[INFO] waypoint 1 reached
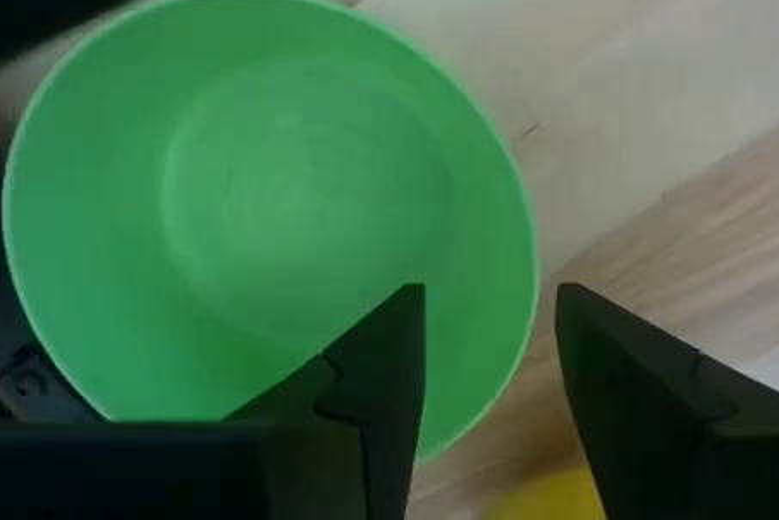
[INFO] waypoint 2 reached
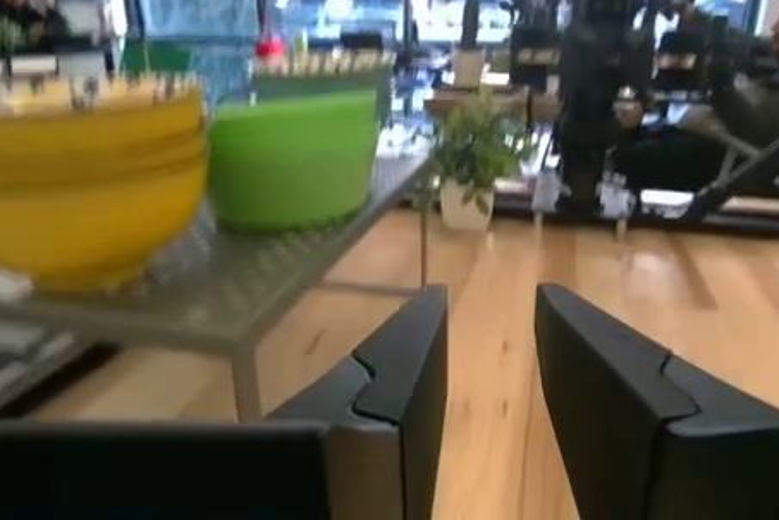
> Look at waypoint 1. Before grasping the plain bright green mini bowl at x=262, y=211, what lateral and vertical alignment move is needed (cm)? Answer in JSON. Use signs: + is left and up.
{"left_cm": 6.3, "up_cm": 0.1}
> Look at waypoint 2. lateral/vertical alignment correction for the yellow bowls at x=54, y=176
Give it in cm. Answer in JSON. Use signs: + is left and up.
{"left_cm": 15.1, "up_cm": 0.1}
